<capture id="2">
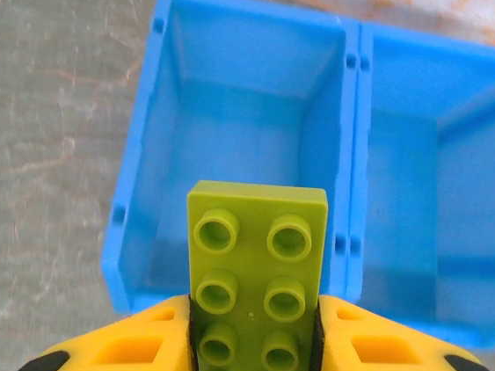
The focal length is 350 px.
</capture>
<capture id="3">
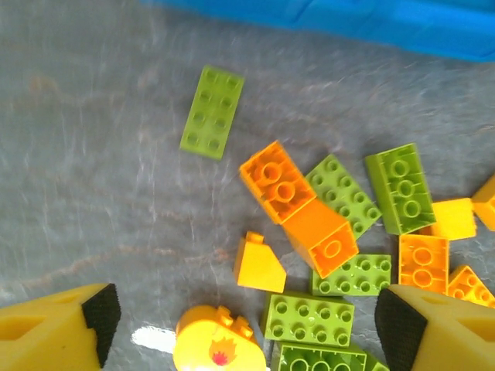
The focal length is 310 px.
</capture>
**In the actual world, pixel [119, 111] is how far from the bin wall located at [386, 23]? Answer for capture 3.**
Approx. 19.6 cm

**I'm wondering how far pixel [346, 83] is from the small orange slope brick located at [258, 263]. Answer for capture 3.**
Approx. 16.2 cm

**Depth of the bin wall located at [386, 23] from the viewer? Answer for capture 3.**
Approx. 20.3 cm

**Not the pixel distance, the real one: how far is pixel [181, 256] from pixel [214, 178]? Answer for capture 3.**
Approx. 6.3 cm

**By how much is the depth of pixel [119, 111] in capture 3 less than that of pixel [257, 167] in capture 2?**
12.0 cm

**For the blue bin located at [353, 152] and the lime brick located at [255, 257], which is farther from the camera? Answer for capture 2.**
The blue bin

